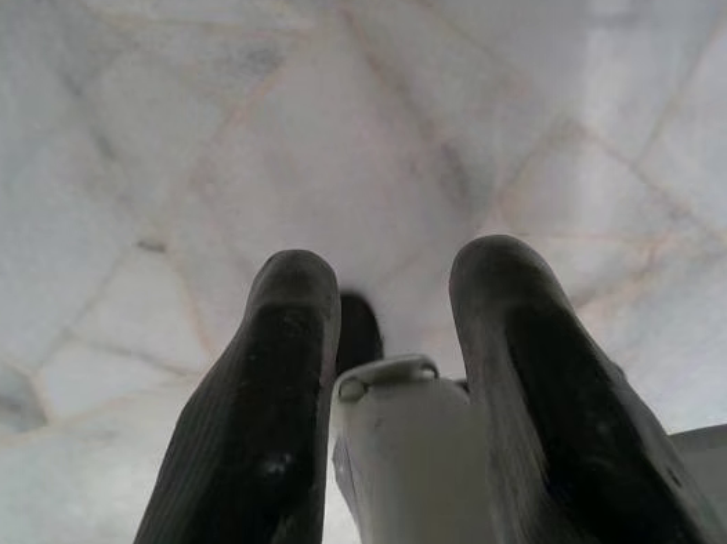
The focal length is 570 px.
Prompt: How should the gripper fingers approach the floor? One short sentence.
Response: Lower them slowly and gently so they don't scrape the surface.

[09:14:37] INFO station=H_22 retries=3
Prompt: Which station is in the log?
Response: H_22

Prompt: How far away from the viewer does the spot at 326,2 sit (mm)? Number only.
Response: 663

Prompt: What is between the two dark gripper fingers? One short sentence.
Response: A pale grey piece is between the two dark fingers.

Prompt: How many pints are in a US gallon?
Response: 8 pints

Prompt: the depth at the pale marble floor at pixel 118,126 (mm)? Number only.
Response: 645

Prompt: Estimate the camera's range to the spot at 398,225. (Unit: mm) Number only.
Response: 663

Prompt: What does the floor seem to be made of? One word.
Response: Marble

